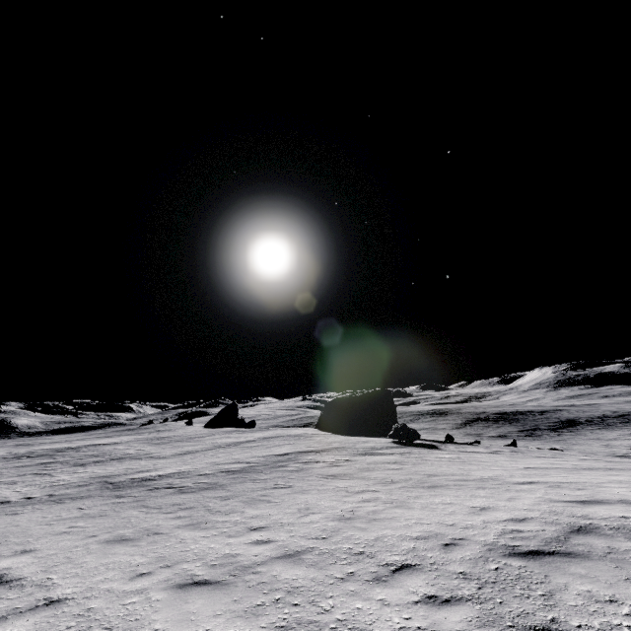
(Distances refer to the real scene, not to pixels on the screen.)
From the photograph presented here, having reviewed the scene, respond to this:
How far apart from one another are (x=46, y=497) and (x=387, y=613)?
728 inches

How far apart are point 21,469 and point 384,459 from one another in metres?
32.2

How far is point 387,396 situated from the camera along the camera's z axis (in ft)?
155

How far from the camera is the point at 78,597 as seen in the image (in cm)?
526

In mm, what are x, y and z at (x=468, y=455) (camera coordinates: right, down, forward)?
(8724, 7995, 17953)

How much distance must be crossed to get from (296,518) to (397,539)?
3.20 metres

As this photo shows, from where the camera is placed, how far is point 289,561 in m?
5.90

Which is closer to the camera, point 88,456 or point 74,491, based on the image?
point 74,491

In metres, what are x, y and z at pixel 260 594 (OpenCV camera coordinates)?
(-0.84, 4.28, 4.84)

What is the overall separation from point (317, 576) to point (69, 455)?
43.0m

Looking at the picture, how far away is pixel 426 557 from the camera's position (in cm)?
563

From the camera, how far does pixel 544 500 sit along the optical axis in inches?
336

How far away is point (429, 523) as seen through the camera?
7.38 m

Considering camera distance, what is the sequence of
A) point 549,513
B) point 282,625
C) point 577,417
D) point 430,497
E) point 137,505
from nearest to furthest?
point 282,625 < point 549,513 < point 430,497 < point 137,505 < point 577,417

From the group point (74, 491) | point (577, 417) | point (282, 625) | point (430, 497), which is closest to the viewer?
point (282, 625)

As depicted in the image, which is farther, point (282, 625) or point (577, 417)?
point (577, 417)

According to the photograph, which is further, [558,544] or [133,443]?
[133,443]

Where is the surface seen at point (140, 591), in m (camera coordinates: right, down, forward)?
(-2.94, 4.63, 5.30)

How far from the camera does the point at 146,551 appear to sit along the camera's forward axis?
23.3ft

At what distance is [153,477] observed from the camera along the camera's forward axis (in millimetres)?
17953

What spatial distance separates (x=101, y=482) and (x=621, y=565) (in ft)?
73.2

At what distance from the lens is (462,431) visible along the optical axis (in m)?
66.4

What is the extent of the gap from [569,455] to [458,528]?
16.6 m
